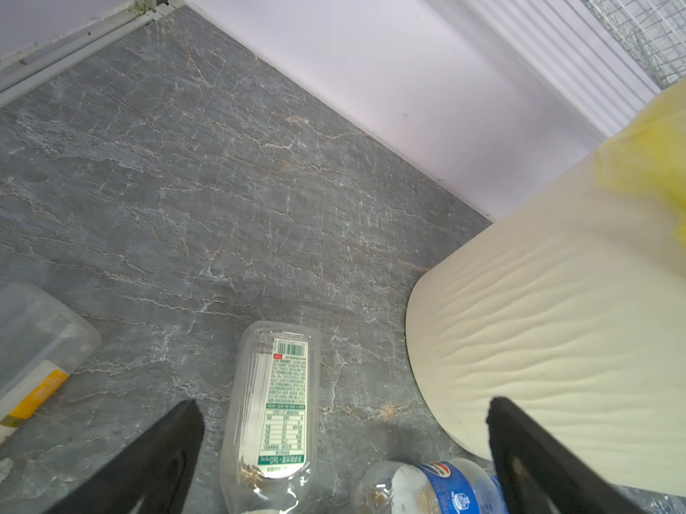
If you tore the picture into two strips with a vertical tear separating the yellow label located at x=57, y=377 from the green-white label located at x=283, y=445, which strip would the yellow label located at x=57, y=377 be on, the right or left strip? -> left
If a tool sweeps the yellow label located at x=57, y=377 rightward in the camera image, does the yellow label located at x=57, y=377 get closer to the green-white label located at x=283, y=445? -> yes
